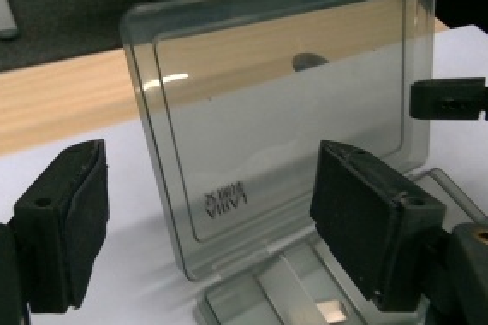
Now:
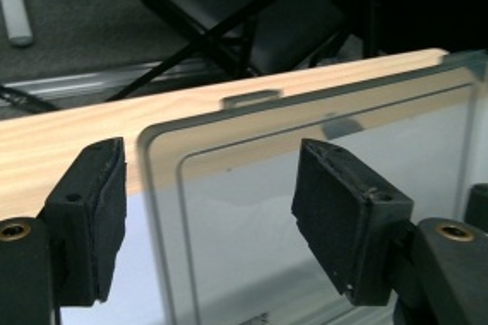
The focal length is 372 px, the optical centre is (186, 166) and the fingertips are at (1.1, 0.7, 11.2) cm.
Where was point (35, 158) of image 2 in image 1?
[37, 101]
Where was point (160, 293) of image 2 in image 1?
[159, 195]
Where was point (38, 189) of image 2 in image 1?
[44, 125]
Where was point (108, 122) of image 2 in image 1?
[99, 69]
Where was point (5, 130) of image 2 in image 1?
[6, 81]
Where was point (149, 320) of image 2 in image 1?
[149, 214]
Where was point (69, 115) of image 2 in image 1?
[64, 66]
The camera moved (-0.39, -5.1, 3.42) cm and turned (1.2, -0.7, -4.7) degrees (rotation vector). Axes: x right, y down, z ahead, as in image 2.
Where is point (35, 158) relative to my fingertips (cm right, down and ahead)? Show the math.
Same point in image 1: (37, 101)
Lens distortion: small
Corrected for the turn = (37, 101) rotated by (-1.2, 0.7, 4.7) degrees = (48, 98)
Shift in y = 98 − 158 = -60 px
Pixels from centre = 98 − 166 = -68 px
Depth = (focal length × move down − pixels from centre × move ahead) ÷ shift = (372 × (-5.1) − (-68) × 3.42) ÷ (-60) = (-1897.2 − (-232.56)) ÷ (-60) = -1664.64 ÷ (-60) = 27.7 cm
Right of the camera ≈ -11.4 cm
Down from the camera ≈ -0.7 cm
From the fingertips = (right, down, depth) − fingertips = (-11.4, -0.7, 27.7) − (1.1, 0.7, 11.2) = (-12.5, -1.4, 16.5) cm
Between the fingers? no
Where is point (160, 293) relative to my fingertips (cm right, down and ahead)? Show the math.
Same point in image 1: (159, 195)
Lens distortion: small
Corrected for the turn = (159, 195) rotated by (-1.2, 0.7, 4.7) degrees = (161, 201)
Shift in y = 201 − 293 = -92 px
Pixels from centre = 201 − 166 = 35 px
Depth = (focal length × move down − pixels from centre × move ahead) ÷ shift = (372 × (-5.1) − 35 × 3.42) ÷ (-92) = (-1897.2 − 119.7) ÷ (-92) = -2016.9 ÷ (-92) = 21.9 cm
Right of the camera = (x − centre x) × depth ÷ focal length = (160 − 186) × 21.9 ÷ 372 = -1.5 cm
Down from the camera = (y − centre y) × depth ÷ focal length = (293 − 166) × 21.9 ÷ 372 = 7.5 cm
From the fingertips = (right, down, depth) − fingertips = (-1.5, 7.5, 21.9) − (1.1, 0.7, 11.2) = (-2.6, 6.8, 10.7) cm
Between the fingers? no
